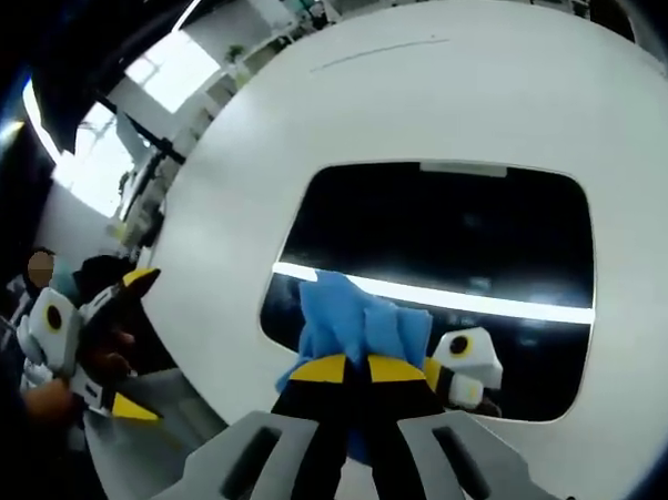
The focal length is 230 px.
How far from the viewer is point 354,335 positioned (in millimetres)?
111

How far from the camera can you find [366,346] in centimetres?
10.7

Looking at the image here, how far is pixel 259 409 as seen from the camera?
0.153m

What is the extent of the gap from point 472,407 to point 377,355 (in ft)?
0.207

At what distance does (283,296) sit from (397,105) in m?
0.222

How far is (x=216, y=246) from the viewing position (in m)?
0.268

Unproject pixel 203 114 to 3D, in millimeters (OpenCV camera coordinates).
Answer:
(-2644, -2693, 3573)

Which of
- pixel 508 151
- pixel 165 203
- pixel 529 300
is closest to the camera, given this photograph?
pixel 529 300

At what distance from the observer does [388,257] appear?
14.7cm

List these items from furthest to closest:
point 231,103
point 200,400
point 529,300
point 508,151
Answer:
point 231,103 → point 200,400 → point 508,151 → point 529,300

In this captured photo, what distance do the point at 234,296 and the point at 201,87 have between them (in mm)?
5234

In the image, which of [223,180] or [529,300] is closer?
[529,300]

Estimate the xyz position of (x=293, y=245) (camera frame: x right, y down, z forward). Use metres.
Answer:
(-0.034, -0.004, 0.193)

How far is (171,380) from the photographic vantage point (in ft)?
0.644

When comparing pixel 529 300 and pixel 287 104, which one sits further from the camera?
pixel 287 104

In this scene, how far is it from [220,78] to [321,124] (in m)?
4.696

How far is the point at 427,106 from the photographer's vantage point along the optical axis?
0.190 metres

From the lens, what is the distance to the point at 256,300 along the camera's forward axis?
0.646 feet

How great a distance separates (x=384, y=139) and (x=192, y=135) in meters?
4.942

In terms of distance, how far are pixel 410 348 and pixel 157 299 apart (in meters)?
0.432

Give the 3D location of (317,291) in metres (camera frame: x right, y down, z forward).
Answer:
(-0.009, 0.023, 0.131)

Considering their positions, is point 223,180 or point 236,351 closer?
point 236,351

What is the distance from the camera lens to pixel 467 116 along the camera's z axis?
0.162 meters
